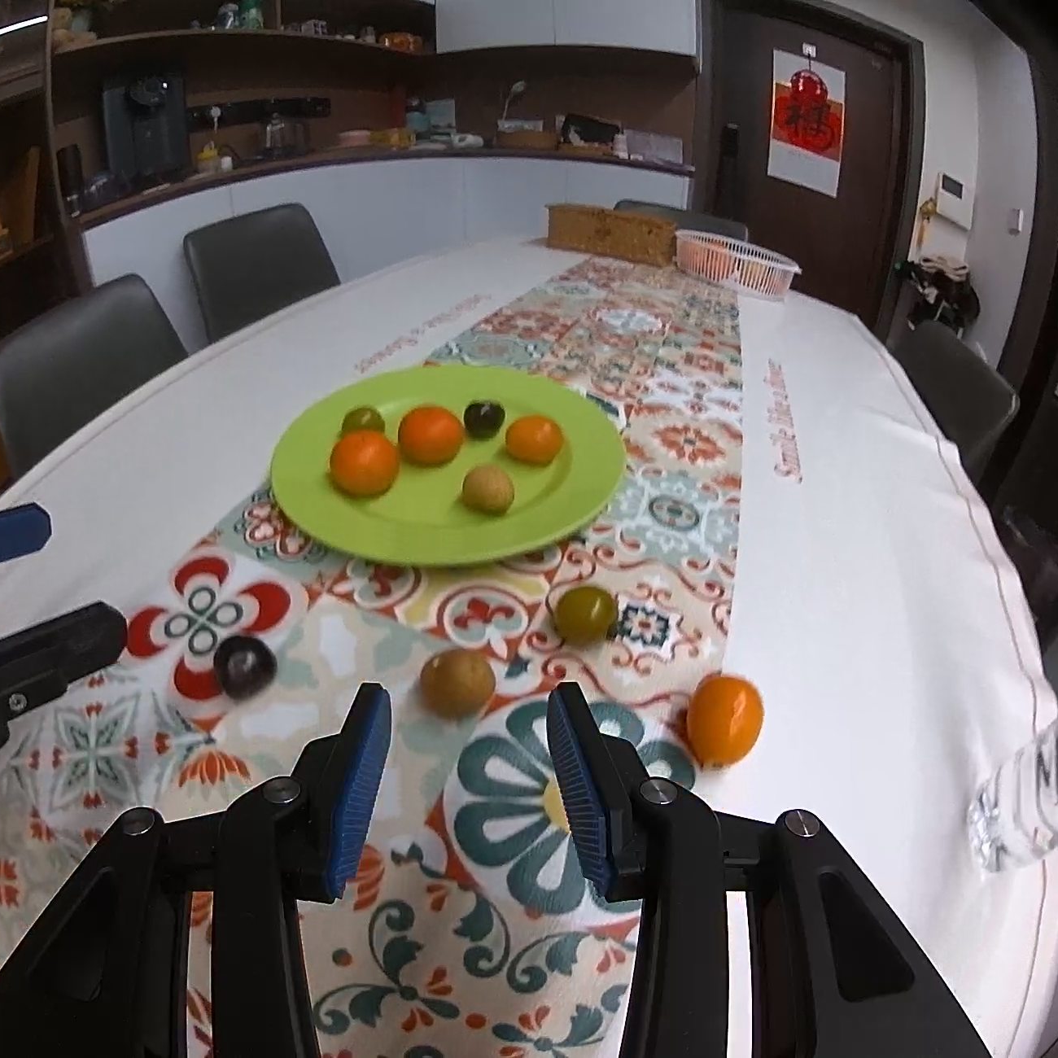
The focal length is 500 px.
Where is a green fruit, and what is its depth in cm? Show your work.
Pixel: (585, 615)
Opposite edges: (553, 615), (617, 615)
Apparent span = 617 - 553 = 64 px
True span ≈ 2.8 cm
Distance from the camera = focal length · true span / apparent span = 500 · 2.8 / 64 = 21.9 cm
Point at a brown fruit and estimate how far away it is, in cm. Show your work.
Pixel: (459, 681)
Opposite edges: (422, 691), (493, 673)
Apparent span = √((493 - 422)² + (691 - 673)²) = 73 px
True span ≈ 2.9 cm
Distance from the camera = focal length · true span / apparent span = 500 · 2.9 / 73 = 19.9 cm
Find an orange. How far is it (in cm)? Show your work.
Pixel: (364, 456)
Opposite edges: (330, 463), (398, 463)
Apparent span = 398 - 330 = 68 px
True span ≈ 3.9 cm
Distance from the camera = focal length · true span / apparent span = 500 · 3.9 / 68 = 28.7 cm
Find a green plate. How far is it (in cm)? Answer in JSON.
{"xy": [418, 523], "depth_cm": 26.9}
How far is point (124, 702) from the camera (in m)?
0.196
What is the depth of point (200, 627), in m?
0.229
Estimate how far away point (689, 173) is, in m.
1.333
